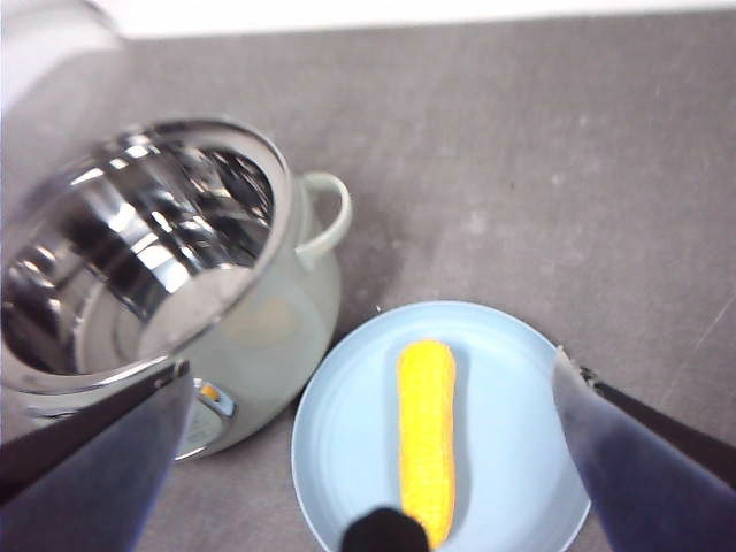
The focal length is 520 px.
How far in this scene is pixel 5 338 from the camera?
1.143 feet

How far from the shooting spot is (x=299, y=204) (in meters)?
0.35

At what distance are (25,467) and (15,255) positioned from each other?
395 millimetres

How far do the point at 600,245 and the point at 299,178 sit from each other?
0.833ft

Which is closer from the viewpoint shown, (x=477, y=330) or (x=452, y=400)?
(x=452, y=400)

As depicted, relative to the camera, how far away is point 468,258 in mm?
456

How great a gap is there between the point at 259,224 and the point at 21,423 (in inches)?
10.49

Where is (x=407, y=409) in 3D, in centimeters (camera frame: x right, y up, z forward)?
(2.0, -9.0, 34.2)

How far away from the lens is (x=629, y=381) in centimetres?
36.1

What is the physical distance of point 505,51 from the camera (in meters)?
0.63

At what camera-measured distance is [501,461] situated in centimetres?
34.2

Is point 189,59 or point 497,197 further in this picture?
point 189,59

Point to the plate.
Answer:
(505,459)

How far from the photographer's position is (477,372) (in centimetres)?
38.4

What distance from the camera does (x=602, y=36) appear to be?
23.89 inches

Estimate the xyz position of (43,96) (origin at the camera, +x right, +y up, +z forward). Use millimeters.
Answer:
(-523, 280, 814)

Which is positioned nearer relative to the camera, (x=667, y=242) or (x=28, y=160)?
(x=667, y=242)
